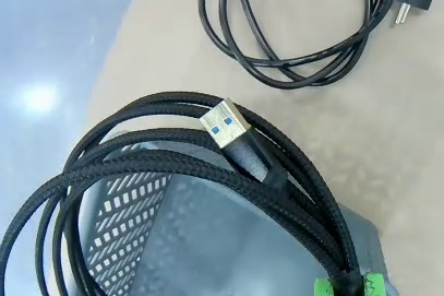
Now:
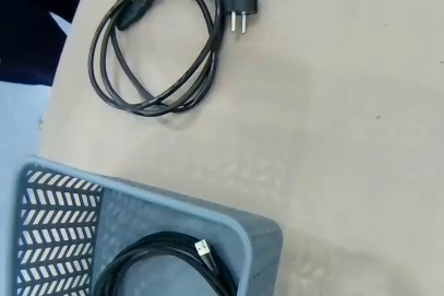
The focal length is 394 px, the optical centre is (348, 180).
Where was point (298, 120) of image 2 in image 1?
[430, 140]
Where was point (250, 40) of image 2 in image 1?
[406, 35]
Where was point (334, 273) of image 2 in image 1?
[411, 284]
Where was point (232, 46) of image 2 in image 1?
[384, 31]
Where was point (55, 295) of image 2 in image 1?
[119, 248]
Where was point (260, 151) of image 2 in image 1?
[382, 157]
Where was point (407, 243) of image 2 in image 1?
out of view
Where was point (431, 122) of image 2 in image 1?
out of view
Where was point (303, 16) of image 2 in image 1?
out of view
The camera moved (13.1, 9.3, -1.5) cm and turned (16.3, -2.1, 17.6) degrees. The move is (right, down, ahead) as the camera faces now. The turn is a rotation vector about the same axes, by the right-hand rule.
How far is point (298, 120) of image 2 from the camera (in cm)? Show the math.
In image 1: (430, 140)
Lens distortion: small
Without the rotation = (430, 140) rotated by (-16.3, 2.1, -17.6) degrees = (446, 226)
Shift in x = 446 - 298 = 148 px
Pixels from centre = 446 - 348 = 98 px
Depth = (focal length · move right - pixels from centre · move ahead) / shift = (394 · 13.1 - 98 · (-1.5)) / 148 = (5161.4 - (-147)) / 148 = 5308.4 / 148 = 35.9 cm
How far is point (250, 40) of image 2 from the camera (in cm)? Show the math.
In image 1: (406, 35)
Lens distortion: too large to triangulate
Depth ≈ 36.0 cm
